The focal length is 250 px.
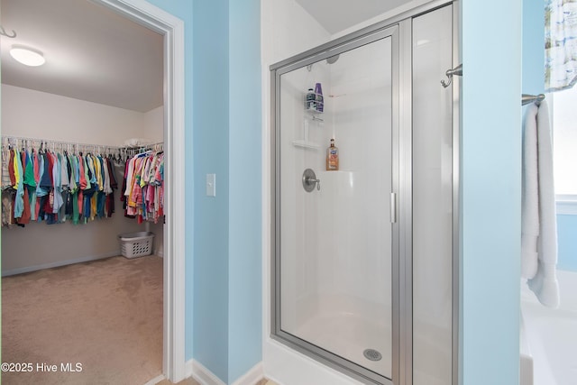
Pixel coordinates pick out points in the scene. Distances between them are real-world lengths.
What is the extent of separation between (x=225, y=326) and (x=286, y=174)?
95cm

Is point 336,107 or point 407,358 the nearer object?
point 407,358

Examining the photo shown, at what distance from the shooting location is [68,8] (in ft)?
6.03

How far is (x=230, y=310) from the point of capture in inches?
51.6

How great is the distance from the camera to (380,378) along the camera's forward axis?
3.79 ft

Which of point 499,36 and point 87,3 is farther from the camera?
point 87,3

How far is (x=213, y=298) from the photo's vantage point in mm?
1381

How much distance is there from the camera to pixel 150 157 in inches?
124

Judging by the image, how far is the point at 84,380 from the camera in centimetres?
143

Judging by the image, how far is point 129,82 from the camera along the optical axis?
3.14 metres

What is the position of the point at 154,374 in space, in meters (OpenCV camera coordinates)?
(-0.80, 1.08, 1.46)

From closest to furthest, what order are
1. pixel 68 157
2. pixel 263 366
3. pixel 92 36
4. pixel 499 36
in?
pixel 499 36 → pixel 263 366 → pixel 92 36 → pixel 68 157

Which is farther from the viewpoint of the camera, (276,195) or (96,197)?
(96,197)

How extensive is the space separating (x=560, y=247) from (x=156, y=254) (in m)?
4.54

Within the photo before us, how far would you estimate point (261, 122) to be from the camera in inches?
60.0

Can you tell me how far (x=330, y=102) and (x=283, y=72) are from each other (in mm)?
624

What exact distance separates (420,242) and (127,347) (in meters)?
2.01

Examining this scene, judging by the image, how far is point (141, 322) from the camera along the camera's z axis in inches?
80.4

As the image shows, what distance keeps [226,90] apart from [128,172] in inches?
110

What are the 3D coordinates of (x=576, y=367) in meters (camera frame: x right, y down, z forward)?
(1.24, 0.76, 1.06)

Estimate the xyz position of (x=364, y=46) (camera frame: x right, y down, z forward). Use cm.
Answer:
(39, -75, 127)

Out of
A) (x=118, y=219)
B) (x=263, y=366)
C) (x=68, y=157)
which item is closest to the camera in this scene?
(x=263, y=366)

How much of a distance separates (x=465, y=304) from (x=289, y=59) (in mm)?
1460
